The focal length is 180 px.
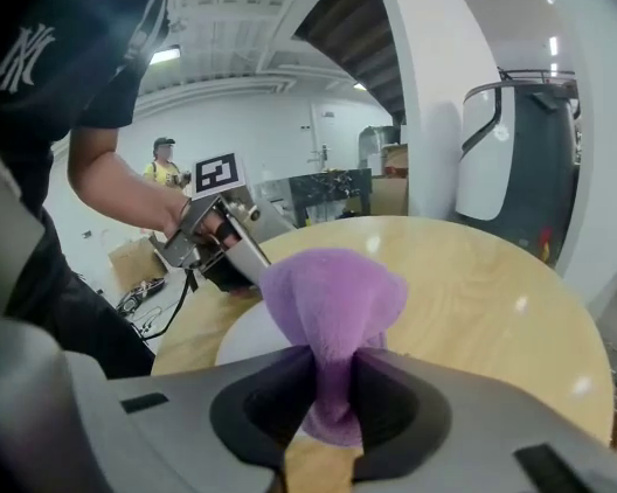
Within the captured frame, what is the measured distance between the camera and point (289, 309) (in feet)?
0.360

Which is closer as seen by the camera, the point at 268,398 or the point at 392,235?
the point at 268,398

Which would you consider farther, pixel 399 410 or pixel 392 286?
pixel 392 286

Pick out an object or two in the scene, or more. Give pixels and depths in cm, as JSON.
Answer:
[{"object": "bunched purple cloth", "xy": [333, 296], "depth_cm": 9.4}]

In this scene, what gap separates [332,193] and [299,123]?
2.713 metres

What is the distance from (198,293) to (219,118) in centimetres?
322.5

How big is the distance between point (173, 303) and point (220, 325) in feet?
7.053

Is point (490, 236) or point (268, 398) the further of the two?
point (490, 236)

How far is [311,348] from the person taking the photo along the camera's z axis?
9.2 centimetres

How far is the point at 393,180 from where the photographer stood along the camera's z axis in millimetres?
1015

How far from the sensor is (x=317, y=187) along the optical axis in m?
0.820

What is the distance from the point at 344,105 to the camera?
2904 millimetres

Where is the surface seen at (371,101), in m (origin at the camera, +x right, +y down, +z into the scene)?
(1.168, -3.008, 2.967)

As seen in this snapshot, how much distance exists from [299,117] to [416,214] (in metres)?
2.857

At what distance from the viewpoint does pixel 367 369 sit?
0.072 m

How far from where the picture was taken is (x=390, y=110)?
2040 mm

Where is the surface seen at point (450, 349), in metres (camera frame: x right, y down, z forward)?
(0.119, 0.088, 0.108)

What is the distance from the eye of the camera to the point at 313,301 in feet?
0.314
